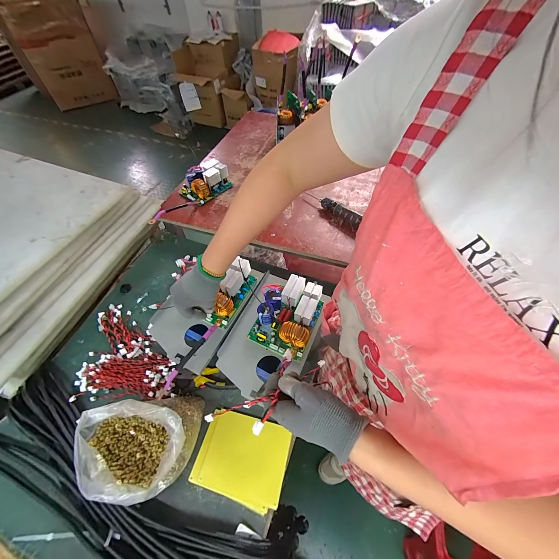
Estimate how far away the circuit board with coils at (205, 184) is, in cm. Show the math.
Edge pixels: (181, 195), (227, 167)
Real span ≈ 18.2 cm
Apparent span = √((227 − 181)² + (195 − 167)²) = 54 px
Focal length ≈ 250 px
Distance = focal length × real span ÷ apparent span = 250 × 18.2 ÷ 54 = 84.3 cm
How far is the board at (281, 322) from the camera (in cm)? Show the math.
Edge pixels: (300, 277), (272, 351)
Real span ≈ 16.7 cm
Apparent span = √((300 − 272)² + (351 − 277)²) = 79 px
Distance = focal length × real span ÷ apparent span = 250 × 16.7 ÷ 79 = 52.8 cm
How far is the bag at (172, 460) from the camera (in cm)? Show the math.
Edge pixels: (73, 446), (195, 446)
Real span ≈ 21.3 cm
Apparent span = 195 − 73 = 122 px
Distance = focal length × real span ÷ apparent span = 250 × 21.3 ÷ 122 = 43.6 cm
